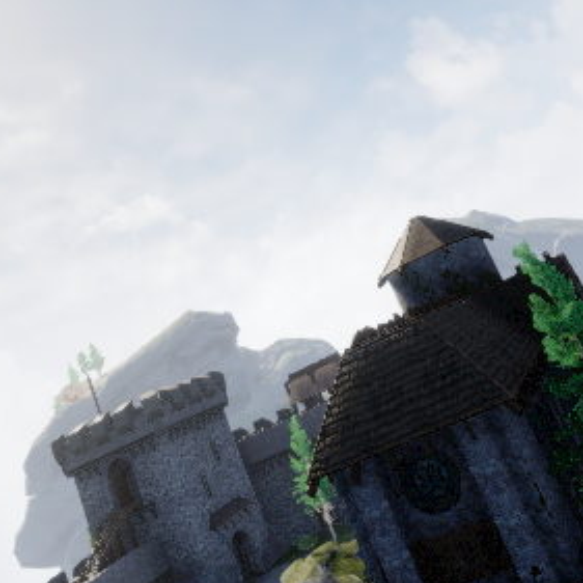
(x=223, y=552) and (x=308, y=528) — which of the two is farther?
(x=308, y=528)

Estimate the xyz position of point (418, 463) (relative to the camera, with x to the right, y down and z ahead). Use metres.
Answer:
(4.06, 5.16, 21.72)

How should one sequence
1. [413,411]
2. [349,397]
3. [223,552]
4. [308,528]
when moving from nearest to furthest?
[413,411]
[349,397]
[223,552]
[308,528]

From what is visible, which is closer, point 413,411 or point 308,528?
point 413,411

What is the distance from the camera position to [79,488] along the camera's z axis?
6174cm

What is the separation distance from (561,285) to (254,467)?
5293 cm

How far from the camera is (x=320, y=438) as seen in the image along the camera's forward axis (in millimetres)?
22784

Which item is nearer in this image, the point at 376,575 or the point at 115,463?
the point at 376,575

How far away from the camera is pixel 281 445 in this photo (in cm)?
6869

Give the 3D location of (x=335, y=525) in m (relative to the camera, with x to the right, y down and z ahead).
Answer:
(4.53, 21.34, 67.37)

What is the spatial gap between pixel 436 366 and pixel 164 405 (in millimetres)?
40986

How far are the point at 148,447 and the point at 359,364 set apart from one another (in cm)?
3919

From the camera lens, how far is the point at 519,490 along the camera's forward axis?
20.1 metres

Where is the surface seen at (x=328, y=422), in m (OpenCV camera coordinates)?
(1.35, 4.08, 22.88)

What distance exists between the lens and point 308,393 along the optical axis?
67.6 meters

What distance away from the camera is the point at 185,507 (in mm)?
57397

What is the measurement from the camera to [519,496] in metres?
19.9

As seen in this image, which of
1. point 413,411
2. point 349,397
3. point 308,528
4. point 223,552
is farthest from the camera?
point 308,528

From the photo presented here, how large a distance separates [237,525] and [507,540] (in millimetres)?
44759

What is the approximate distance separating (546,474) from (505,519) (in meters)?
2.45

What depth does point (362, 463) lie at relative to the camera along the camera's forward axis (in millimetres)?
21885

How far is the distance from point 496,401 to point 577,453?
403 centimetres

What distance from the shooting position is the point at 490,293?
3222cm
